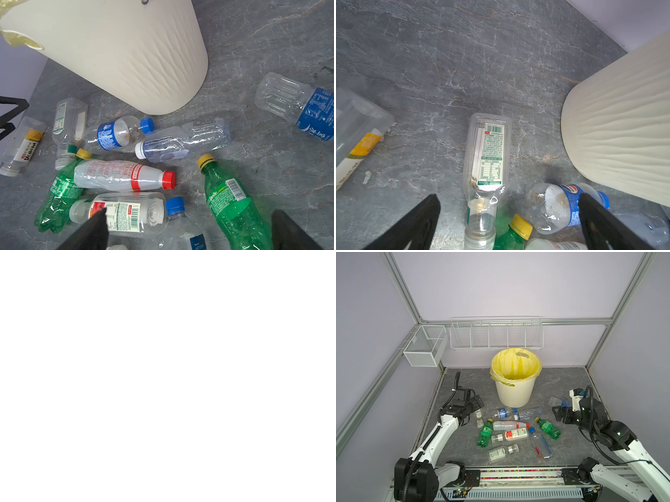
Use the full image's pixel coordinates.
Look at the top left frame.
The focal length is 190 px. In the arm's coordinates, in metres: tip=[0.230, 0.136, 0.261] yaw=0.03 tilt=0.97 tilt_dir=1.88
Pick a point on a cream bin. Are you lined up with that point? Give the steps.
Cream bin: at (120, 37)
Spot straight below the gripper: (239, 213)
Gap right in the picture ~ -0.099 m
Gap up in the picture ~ 0.181 m
Picture right, in the arm's axes = (cos(yaw), sin(yaw)) = (cos(0.03), sin(0.03)) = (1.000, 0.030)
Picture up, in the arm's axes = (-sin(yaw), cos(yaw)) = (-0.030, 1.000)
Move = gap right * picture right + gap up * picture up = -0.099 * (1.000, 0.030) + 0.181 * (-0.030, 1.000) = (-0.104, 0.178) m
Target = tip + move = (0.230, 0.136) + (-0.104, 0.178) = (0.126, 0.314) m
Distance to move = sqrt((-0.104)**2 + 0.178**2) = 0.206 m
Lined up (within 0.02 m)? 0.206 >= 0.02, so no
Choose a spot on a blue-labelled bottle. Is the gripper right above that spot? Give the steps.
Blue-labelled bottle: at (319, 113)
Spot straight below the gripper: (239, 213)
Gap right in the picture ~ 0.122 m
Gap up in the picture ~ 0.116 m
Picture right, in the arm's axes = (cos(yaw), sin(yaw)) = (cos(0.03), sin(0.03)) = (1.000, 0.030)
Picture up, in the arm's axes = (-sin(yaw), cos(yaw)) = (-0.030, 1.000)
Move = gap right * picture right + gap up * picture up = 0.122 * (1.000, 0.030) + 0.116 * (-0.030, 1.000) = (0.119, 0.120) m
Target = tip + move = (0.230, 0.136) + (0.119, 0.120) = (0.349, 0.256) m
Distance to move = sqrt(0.119**2 + 0.120**2) = 0.169 m
Lined up (within 0.02 m)? 0.169 >= 0.02, so no
